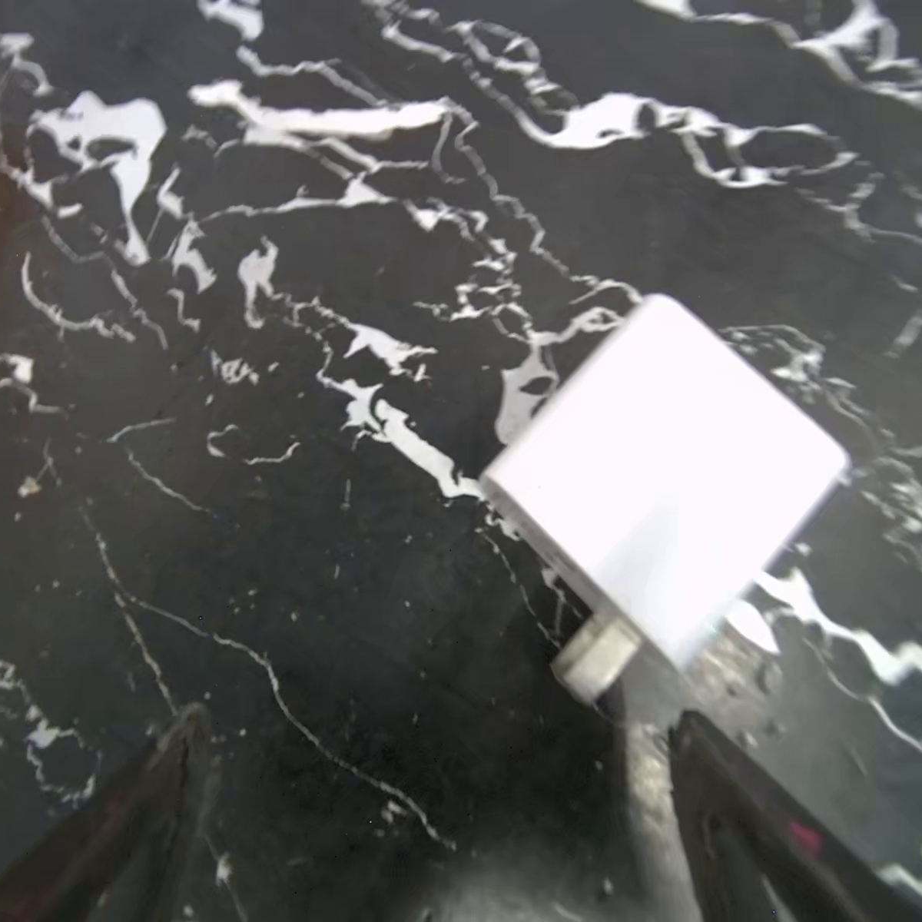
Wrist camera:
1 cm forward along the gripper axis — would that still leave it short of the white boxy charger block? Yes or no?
Yes.

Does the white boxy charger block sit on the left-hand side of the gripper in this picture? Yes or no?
No.

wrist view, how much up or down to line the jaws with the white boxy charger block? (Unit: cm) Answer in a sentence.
Measured in the wrist cam image, the white boxy charger block's vertical distance from the end effector's aim line is 4.0 cm up.

